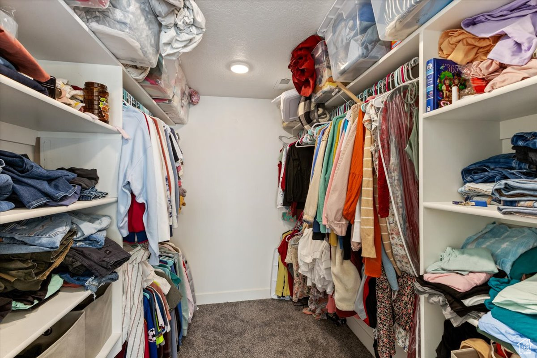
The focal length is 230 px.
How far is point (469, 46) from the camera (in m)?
0.901
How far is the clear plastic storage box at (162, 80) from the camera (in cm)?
153.5
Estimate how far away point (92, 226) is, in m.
0.988
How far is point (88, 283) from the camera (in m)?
0.870
